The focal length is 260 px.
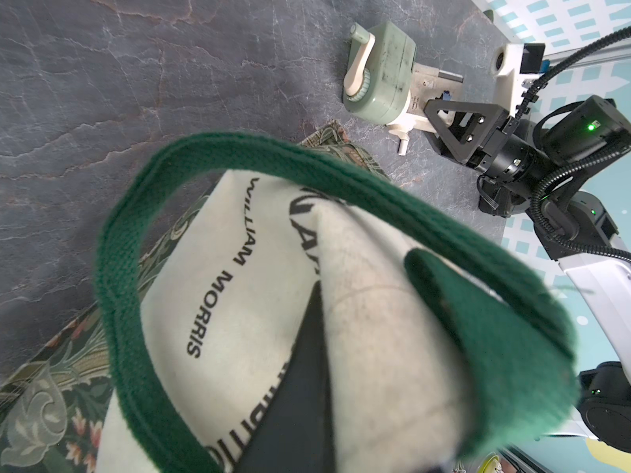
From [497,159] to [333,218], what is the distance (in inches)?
12.69

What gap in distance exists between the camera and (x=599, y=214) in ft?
1.018

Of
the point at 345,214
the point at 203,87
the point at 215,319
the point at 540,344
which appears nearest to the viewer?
the point at 540,344

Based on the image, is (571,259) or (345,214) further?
(571,259)

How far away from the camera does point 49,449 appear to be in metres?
0.191

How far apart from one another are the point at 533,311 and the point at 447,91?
37.7 cm

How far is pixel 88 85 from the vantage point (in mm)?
208

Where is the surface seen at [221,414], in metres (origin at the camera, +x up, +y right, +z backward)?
(-0.072, -0.041, -0.118)

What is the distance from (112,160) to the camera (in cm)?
21.9

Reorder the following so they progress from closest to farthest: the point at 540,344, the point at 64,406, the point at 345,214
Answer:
1. the point at 540,344
2. the point at 345,214
3. the point at 64,406

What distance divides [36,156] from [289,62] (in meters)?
0.253

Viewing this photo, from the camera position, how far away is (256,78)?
0.957ft

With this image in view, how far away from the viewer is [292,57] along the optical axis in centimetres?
31.7

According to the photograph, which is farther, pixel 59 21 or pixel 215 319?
pixel 59 21

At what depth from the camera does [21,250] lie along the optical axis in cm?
19.3

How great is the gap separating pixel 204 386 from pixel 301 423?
86 mm

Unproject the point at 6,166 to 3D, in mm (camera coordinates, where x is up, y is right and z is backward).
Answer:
(45, -214, -185)

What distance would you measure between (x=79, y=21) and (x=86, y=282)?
19.0 centimetres

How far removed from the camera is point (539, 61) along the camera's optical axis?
11.27 inches

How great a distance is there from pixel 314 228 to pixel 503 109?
31.2 centimetres

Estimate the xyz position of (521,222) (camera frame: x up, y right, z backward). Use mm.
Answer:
(41, 632, -802)

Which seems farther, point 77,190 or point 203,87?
point 203,87

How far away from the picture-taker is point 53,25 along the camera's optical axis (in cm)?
19.4
